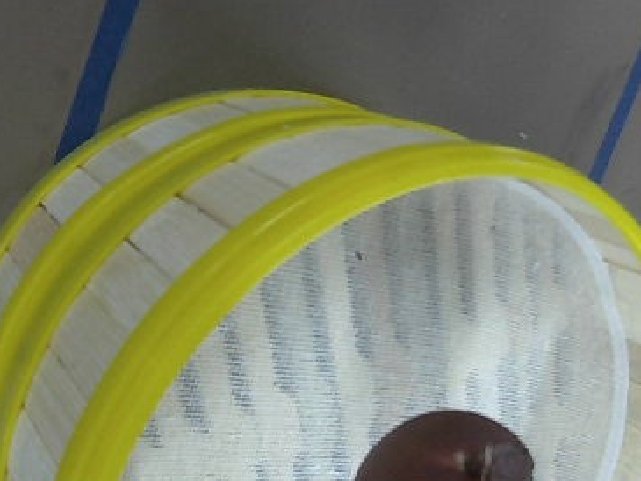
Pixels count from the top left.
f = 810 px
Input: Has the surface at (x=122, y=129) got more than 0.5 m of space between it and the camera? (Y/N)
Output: N
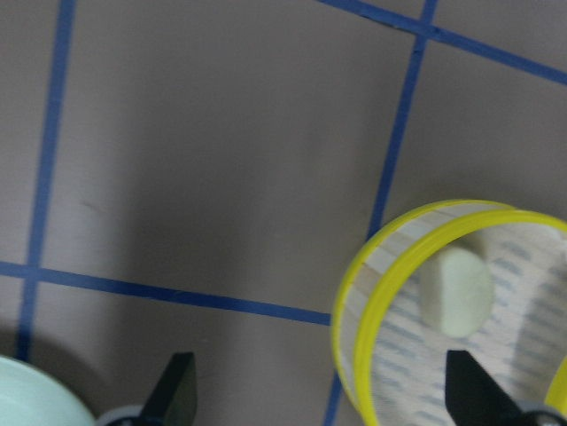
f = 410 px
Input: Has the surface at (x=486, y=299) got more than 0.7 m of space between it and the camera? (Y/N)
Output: N
